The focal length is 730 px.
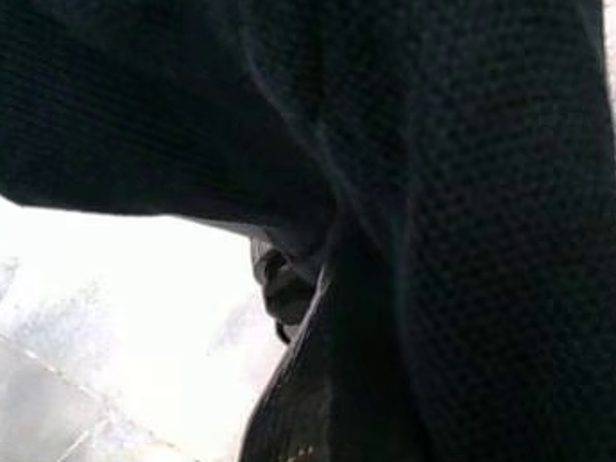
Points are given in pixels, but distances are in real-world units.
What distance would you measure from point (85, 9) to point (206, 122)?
0.020 meters

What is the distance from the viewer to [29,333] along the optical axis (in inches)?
43.00

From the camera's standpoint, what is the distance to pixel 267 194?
105 mm

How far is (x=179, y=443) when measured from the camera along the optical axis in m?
0.940

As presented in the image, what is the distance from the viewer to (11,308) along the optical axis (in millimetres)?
1122

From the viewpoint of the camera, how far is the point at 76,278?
111.3cm

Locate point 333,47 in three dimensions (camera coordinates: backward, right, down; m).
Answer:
(-0.058, 0.002, -0.014)

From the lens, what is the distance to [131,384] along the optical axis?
100.2cm

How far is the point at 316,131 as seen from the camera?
0.062 m

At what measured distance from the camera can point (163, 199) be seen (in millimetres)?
107

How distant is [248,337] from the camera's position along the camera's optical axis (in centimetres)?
98.1

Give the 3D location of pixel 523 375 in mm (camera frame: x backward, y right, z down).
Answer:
(-53, 16, 11)

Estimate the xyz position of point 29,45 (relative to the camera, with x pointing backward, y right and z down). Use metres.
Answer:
(-0.097, -0.034, -0.023)

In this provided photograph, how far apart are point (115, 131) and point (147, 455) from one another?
0.914m

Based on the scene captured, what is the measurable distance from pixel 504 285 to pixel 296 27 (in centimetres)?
2.6
